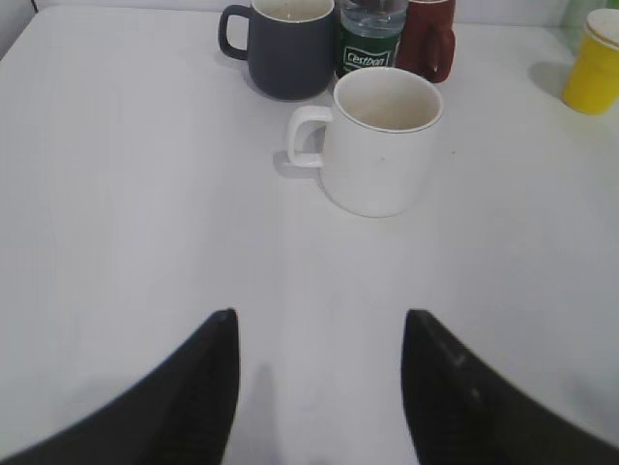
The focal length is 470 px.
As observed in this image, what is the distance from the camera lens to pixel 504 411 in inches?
2.95

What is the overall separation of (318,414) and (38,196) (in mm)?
276

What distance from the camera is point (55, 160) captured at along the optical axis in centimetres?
41.0

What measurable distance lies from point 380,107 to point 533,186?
153 millimetres

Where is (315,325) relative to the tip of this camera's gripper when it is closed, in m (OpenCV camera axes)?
(0.001, 0.037, 0.195)

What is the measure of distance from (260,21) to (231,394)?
0.391 metres

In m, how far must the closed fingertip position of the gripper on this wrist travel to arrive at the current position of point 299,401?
0.178

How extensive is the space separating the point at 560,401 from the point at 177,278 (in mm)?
258

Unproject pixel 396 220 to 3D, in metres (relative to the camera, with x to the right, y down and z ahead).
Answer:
(0.069, 0.003, 0.383)

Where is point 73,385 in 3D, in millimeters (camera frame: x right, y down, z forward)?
(-139, 99, 283)

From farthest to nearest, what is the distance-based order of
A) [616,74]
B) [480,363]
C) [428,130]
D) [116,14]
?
1. [116,14]
2. [616,74]
3. [428,130]
4. [480,363]

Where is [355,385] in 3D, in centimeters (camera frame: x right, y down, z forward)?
(2.8, 10.2, 29.0)

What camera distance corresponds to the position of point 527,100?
1.666 feet

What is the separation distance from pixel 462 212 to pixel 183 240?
8.85 inches

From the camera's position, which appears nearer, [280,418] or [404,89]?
[280,418]

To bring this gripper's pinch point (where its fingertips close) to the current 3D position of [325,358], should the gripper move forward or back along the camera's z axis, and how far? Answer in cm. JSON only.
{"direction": "forward", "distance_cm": 18.0}

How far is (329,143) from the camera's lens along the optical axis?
36.9cm

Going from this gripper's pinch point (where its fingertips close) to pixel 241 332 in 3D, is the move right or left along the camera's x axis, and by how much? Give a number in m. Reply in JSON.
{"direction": "left", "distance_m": 0.047}

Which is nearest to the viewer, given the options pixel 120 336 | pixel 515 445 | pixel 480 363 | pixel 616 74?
pixel 515 445

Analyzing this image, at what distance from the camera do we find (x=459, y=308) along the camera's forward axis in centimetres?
33.0

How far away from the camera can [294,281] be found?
33.8cm

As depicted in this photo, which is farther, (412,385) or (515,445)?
(412,385)

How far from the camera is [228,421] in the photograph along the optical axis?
0.358 ft

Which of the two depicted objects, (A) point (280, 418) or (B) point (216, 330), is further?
(A) point (280, 418)

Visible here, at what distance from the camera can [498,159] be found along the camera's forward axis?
1.445ft

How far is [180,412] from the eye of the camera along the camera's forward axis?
2.95 inches

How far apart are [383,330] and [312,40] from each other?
0.893ft
